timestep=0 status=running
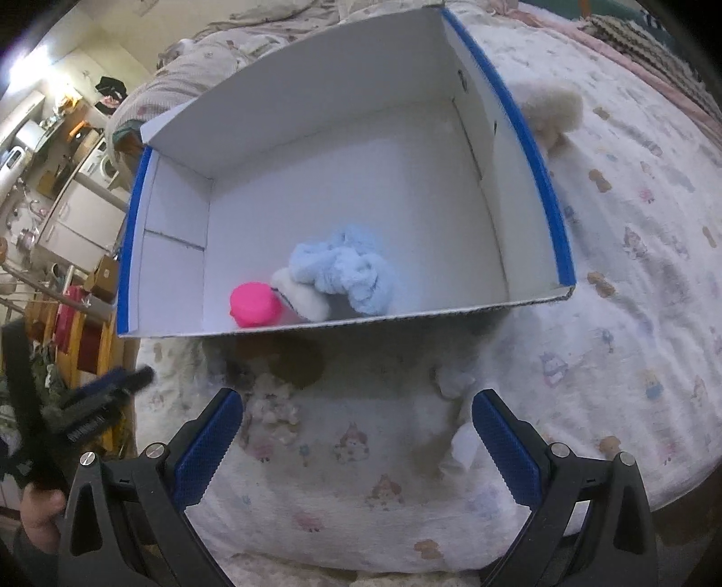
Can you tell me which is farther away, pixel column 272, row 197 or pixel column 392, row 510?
pixel column 272, row 197
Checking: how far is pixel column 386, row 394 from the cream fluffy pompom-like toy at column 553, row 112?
30.1 cm
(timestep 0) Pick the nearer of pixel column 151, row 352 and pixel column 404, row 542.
pixel column 404, row 542
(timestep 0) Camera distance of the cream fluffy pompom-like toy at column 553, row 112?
15.9 cm
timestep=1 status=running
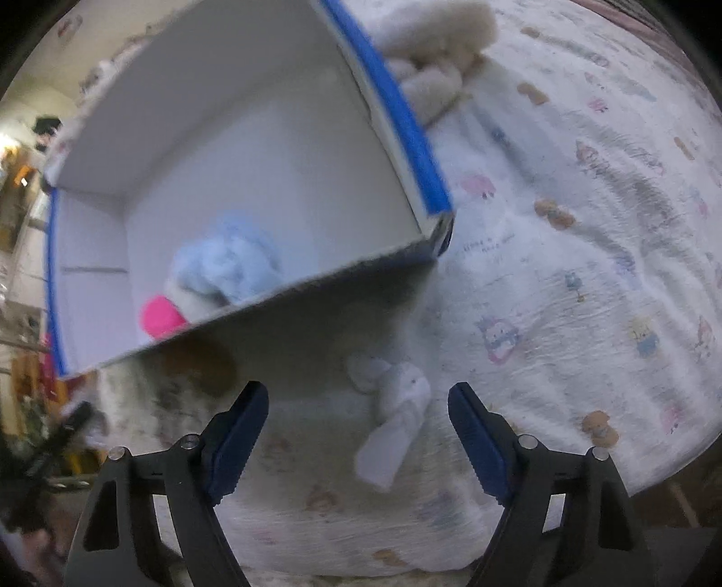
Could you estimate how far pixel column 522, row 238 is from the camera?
14.3 cm
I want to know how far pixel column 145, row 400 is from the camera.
23.2 cm
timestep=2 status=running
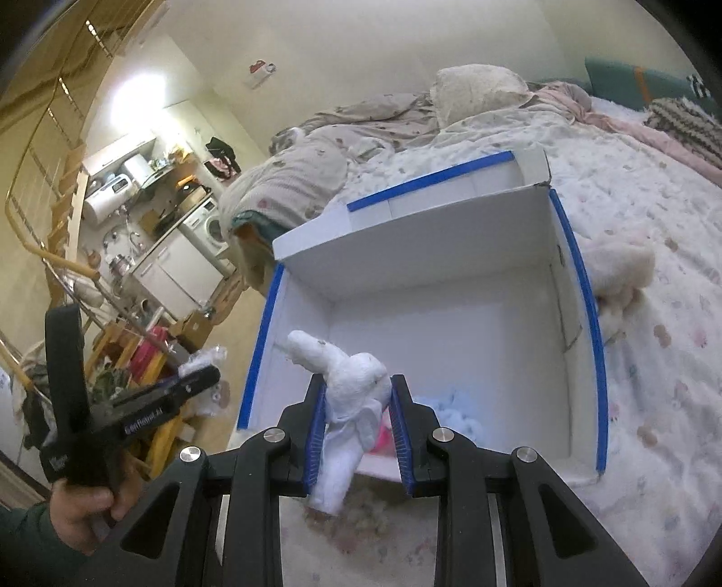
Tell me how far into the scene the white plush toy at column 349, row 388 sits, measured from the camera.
11.3 cm
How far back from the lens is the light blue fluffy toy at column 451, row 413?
23.0 cm
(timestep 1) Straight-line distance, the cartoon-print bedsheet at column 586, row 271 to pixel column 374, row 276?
13.6 cm
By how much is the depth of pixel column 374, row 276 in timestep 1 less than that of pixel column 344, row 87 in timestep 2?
107.0 cm
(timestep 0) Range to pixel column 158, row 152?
22.6 cm
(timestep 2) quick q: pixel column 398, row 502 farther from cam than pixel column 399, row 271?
no
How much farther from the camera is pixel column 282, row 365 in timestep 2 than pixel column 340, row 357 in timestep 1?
17.1 cm
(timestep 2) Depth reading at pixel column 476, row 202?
22.5 cm
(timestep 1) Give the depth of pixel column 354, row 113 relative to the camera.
16.6 cm
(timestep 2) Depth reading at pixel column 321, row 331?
41.5 cm
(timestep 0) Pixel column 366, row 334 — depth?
22.6 cm
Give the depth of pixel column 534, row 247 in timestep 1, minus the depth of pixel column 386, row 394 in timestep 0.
-6.7 cm
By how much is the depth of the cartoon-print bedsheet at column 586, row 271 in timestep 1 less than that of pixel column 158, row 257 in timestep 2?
197.5 cm
